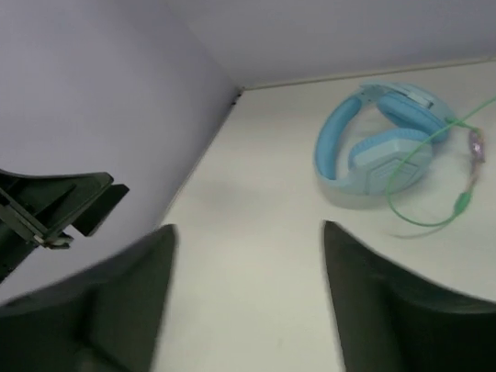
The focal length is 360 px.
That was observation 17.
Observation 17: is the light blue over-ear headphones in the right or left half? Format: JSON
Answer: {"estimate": "right"}
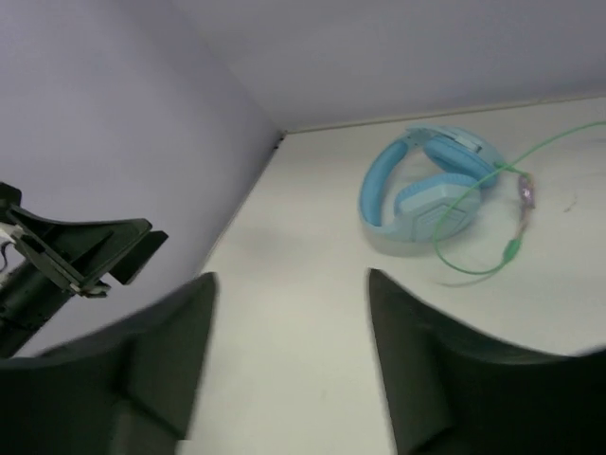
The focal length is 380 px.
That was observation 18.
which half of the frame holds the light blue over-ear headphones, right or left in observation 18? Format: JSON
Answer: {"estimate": "right"}
